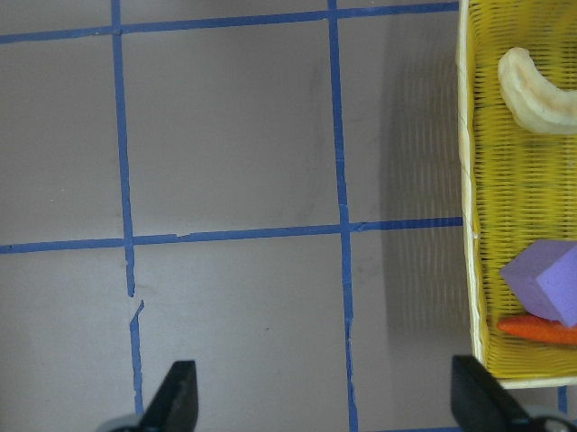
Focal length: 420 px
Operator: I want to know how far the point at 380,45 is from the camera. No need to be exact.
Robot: approx. 18 inches
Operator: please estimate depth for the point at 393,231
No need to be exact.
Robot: approx. 18 inches
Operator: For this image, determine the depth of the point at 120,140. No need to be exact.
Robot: approx. 19 inches
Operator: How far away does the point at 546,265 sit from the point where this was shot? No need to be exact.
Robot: approx. 16 inches
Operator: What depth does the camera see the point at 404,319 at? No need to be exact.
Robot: approx. 19 inches
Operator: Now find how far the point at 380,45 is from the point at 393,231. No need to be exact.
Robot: approx. 8 inches
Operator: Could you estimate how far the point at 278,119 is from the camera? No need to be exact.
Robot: approx. 18 inches
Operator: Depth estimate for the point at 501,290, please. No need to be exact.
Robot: approx. 18 inches
